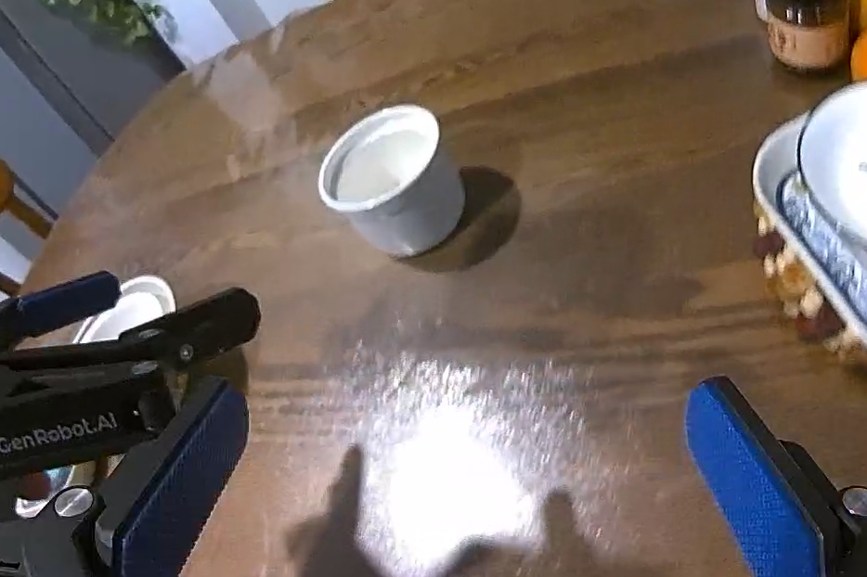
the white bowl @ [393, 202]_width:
7.2 cm
